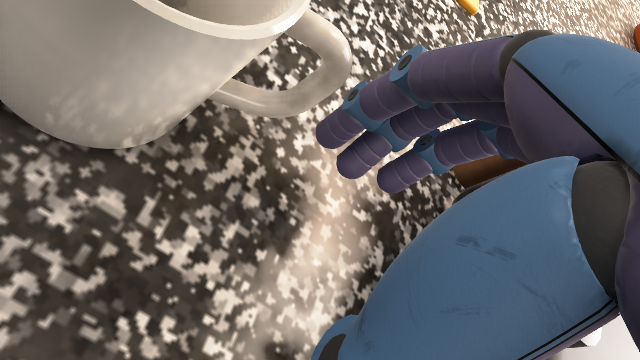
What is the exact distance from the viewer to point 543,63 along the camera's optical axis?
4.29 inches

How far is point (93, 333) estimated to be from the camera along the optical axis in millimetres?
172

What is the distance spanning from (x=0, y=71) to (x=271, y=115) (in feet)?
0.31

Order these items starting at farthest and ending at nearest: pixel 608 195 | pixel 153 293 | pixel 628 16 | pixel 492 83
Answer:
pixel 628 16
pixel 153 293
pixel 492 83
pixel 608 195

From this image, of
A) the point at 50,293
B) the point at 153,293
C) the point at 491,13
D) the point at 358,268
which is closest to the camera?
the point at 50,293

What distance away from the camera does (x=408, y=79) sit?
0.18 meters

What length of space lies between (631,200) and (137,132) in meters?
0.15

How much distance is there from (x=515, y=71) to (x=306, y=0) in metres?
0.07

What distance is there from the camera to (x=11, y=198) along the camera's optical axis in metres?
0.17

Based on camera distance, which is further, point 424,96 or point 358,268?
point 358,268

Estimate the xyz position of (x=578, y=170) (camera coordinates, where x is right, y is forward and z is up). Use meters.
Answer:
(0.042, 0.086, 0.002)

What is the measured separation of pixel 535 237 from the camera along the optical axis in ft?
0.27

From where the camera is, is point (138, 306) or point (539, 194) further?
point (138, 306)

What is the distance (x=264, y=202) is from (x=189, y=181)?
35 mm

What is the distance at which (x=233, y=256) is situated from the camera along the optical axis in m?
0.21

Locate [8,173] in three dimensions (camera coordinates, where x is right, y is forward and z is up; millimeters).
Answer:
(-100, 172, 2)

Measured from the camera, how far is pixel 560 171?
8.5 cm

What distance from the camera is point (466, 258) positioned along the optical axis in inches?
3.40

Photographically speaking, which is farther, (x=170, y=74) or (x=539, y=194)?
(x=170, y=74)

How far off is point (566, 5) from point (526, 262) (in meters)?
0.58

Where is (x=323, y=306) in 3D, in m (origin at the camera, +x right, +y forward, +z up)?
(0.002, 0.235, -0.056)

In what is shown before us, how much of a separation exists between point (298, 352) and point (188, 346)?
0.159ft

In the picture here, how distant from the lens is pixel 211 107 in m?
0.23
